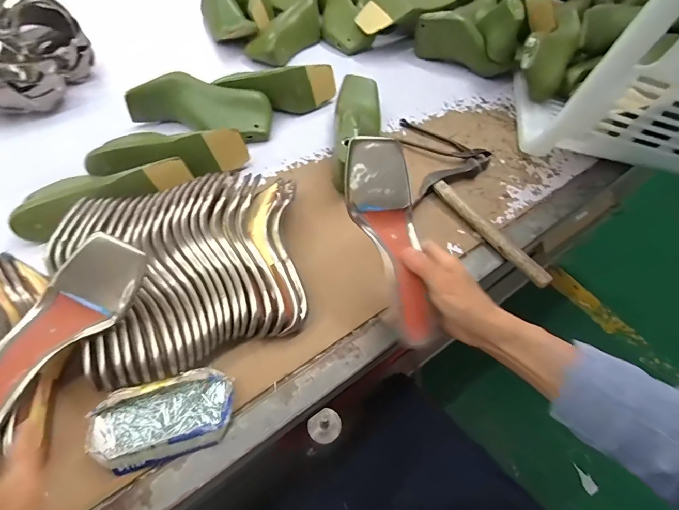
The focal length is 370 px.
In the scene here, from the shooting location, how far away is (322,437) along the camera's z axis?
0.419m

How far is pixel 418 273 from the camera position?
0.396 m

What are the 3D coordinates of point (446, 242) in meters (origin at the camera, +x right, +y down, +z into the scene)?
(0.153, -0.018, 0.536)

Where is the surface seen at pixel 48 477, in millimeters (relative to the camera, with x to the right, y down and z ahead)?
(-277, 212, 357)

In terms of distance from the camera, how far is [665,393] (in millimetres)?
329

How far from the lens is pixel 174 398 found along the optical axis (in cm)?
40.1

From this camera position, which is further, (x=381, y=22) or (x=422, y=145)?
(x=381, y=22)

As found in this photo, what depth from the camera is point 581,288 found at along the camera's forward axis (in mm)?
1286

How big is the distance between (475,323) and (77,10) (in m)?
1.295

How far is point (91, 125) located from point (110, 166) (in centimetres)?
25.3

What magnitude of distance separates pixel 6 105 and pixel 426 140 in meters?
0.687

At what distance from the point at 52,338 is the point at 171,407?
137 mm

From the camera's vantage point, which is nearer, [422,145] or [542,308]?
[422,145]

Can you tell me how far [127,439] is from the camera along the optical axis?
1.229 ft

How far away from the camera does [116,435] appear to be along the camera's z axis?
1.235 feet

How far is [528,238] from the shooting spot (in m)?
0.541

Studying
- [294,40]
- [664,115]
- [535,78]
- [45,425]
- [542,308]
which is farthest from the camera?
[542,308]

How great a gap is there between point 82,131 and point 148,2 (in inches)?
23.25

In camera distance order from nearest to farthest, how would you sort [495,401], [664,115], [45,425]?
[45,425] → [664,115] → [495,401]

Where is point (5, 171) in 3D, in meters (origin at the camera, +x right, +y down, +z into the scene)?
(-0.558, -0.140, 0.626)

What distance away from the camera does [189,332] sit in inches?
15.72

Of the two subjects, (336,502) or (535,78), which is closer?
(336,502)

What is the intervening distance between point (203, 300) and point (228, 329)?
4.5cm
